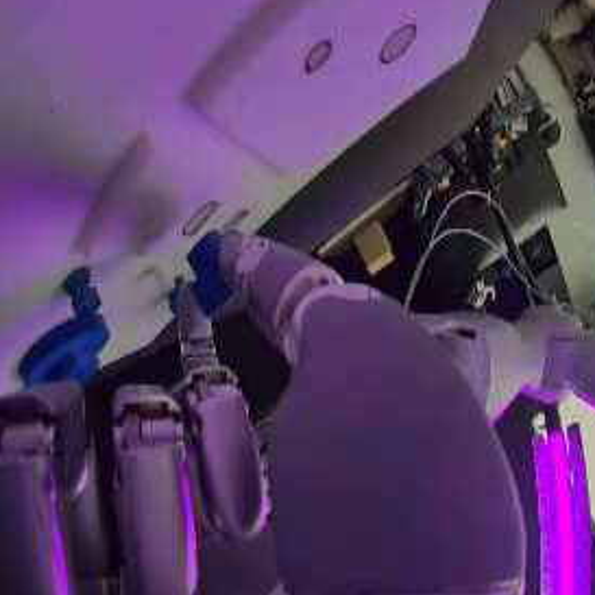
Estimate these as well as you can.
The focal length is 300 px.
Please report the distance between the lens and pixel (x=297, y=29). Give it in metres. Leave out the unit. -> 0.084
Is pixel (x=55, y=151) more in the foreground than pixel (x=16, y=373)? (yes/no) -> Yes.
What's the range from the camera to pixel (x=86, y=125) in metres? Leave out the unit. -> 0.065
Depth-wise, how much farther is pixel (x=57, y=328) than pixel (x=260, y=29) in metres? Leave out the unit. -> 0.050
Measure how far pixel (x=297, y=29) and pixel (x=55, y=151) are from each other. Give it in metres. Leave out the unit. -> 0.078
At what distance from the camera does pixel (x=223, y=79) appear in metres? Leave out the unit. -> 0.087
